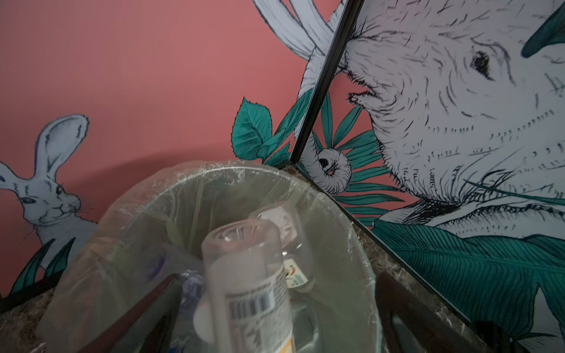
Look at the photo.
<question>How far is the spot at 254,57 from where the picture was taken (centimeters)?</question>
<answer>approx. 44 cm</answer>
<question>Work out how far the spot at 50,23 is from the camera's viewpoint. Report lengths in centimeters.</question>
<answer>approx. 22 cm</answer>
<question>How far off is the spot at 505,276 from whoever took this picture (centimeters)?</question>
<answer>approx. 48 cm</answer>
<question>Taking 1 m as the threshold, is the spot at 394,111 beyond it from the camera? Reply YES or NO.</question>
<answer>NO</answer>
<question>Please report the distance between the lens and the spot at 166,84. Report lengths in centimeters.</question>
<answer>approx. 34 cm</answer>
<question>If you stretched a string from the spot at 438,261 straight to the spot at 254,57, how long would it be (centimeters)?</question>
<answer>approx. 72 cm</answer>
